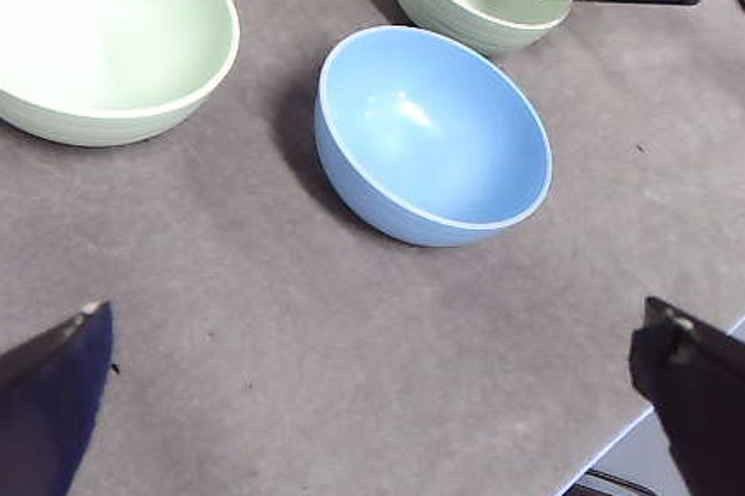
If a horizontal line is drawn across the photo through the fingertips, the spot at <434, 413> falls below it.
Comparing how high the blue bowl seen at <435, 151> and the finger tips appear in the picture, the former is higher.
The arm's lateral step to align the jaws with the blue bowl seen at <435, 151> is 35 millimetres right.
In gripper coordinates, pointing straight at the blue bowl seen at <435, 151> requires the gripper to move down.
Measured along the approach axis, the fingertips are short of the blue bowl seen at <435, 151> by 326 millimetres.
